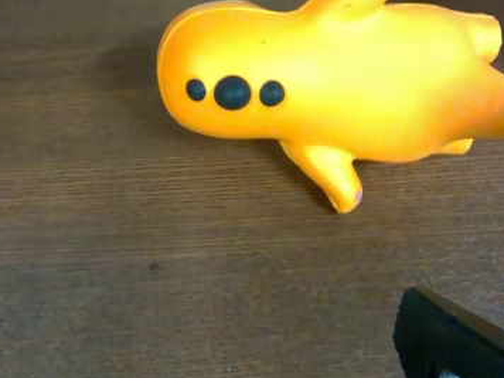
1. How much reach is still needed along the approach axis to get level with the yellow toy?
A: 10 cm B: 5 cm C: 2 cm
A
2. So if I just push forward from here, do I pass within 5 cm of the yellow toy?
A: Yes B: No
B
